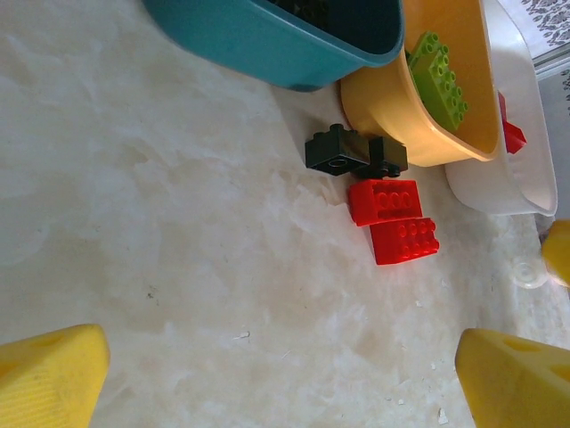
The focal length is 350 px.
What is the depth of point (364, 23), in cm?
24.2
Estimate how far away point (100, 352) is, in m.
0.09
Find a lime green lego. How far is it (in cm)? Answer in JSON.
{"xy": [434, 79], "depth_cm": 28.7}
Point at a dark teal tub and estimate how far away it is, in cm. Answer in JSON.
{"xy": [254, 37], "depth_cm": 17.4}
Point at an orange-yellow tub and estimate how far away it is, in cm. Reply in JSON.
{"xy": [383, 104], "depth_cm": 24.6}
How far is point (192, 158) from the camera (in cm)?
19.1
